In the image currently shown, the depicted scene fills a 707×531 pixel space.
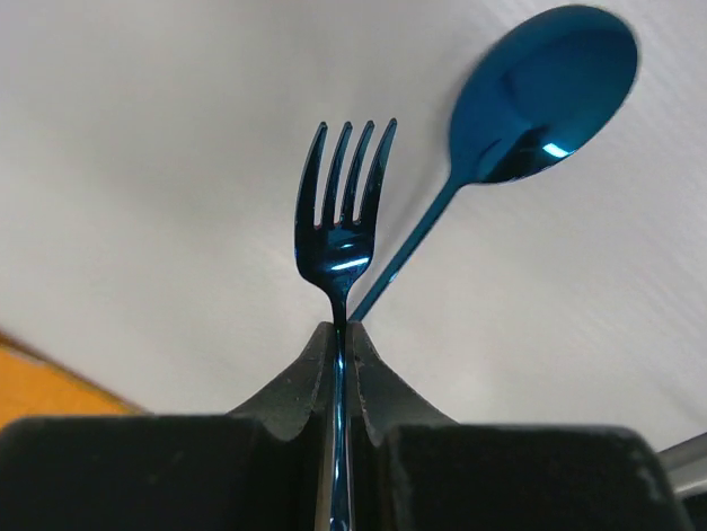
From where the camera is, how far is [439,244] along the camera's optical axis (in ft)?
0.554

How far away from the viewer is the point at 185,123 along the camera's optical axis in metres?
0.157

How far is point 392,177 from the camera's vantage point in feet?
0.516

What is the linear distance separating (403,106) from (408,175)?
0.93 inches

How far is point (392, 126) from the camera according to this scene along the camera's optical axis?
140 mm

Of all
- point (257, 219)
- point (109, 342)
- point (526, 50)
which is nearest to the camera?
point (526, 50)

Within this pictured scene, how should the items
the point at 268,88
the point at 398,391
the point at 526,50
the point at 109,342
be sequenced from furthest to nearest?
the point at 109,342, the point at 268,88, the point at 526,50, the point at 398,391

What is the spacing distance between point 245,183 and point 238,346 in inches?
3.38

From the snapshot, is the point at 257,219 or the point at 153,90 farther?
the point at 257,219

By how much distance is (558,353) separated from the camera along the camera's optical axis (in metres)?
0.189

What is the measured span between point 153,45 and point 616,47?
14.1cm

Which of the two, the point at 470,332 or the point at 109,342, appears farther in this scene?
the point at 109,342

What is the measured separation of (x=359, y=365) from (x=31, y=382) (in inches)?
9.57

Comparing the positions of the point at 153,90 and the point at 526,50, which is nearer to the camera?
the point at 526,50

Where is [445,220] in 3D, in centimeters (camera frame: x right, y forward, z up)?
(3.4, 16.3, 1.7)

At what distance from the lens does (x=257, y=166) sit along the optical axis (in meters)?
0.162

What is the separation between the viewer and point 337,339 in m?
0.123

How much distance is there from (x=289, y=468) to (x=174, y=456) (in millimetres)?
16

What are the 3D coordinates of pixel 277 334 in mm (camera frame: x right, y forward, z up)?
(-35, 206, -32)

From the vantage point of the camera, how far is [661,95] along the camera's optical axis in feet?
0.431

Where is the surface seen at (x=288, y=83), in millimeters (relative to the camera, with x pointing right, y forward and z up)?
(-21, 145, 60)

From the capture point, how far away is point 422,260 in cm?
17.4

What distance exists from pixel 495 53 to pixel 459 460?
0.419ft
